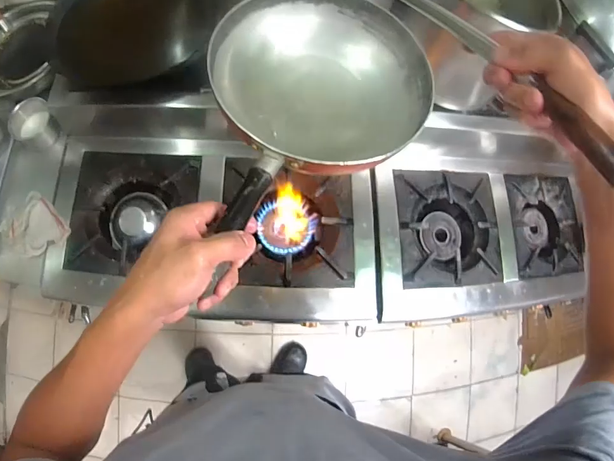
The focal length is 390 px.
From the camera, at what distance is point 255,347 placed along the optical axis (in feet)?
4.847

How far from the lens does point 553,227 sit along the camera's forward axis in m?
1.069

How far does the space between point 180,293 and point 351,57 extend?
0.378 metres

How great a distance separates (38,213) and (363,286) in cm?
76.4

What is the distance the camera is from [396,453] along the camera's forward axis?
0.312 meters

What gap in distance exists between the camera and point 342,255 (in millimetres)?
886

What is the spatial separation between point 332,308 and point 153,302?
2.111 feet

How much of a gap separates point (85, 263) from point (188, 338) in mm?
748

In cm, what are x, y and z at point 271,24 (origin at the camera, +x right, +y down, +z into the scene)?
(-4.2, -28.4, 48.8)

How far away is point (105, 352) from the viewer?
0.282 metres

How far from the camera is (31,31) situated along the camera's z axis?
770mm

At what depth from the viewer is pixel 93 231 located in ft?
2.615

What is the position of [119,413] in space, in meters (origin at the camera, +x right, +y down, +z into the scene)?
(-0.708, 0.769, 1.324)

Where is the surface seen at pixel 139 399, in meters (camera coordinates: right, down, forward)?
(-0.617, 0.690, 1.333)

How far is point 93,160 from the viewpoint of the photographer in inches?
33.42

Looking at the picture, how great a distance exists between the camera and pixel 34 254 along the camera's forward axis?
2.384ft
